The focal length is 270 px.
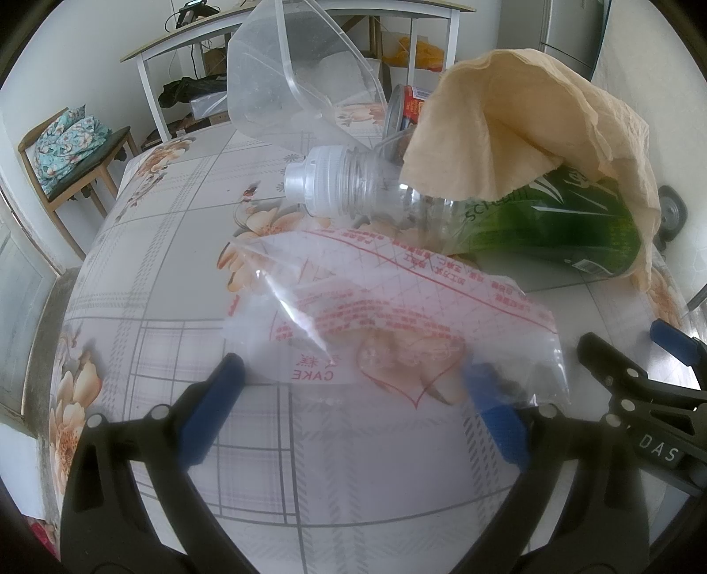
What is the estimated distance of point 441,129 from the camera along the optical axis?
0.214 feet

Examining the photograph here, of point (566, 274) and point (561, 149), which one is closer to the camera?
point (561, 149)

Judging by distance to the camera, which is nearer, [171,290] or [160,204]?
[171,290]

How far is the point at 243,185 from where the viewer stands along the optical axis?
0.682 ft

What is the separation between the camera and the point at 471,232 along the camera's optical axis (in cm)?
12.2

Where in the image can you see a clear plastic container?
[283,75]

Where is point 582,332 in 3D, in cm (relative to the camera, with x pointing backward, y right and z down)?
(-12.6, 14.4, 3.2)

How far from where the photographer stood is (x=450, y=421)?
0.10 metres

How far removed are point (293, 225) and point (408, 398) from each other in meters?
0.13

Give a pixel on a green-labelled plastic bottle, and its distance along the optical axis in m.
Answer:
[530, 221], 0.113 m

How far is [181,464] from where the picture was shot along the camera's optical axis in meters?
0.05

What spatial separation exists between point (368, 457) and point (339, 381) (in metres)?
0.04

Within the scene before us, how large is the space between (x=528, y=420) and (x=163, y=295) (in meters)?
0.20

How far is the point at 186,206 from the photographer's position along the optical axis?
0.20 metres

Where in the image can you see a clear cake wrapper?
(398, 318)

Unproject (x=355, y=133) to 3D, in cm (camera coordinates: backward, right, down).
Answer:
(-26.3, 0.0, -16.1)

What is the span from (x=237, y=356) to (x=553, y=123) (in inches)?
6.82

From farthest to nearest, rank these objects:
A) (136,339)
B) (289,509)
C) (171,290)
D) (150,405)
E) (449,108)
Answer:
1. (171,290)
2. (136,339)
3. (150,405)
4. (289,509)
5. (449,108)

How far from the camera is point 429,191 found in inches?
3.16

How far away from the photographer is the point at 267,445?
0.323 feet
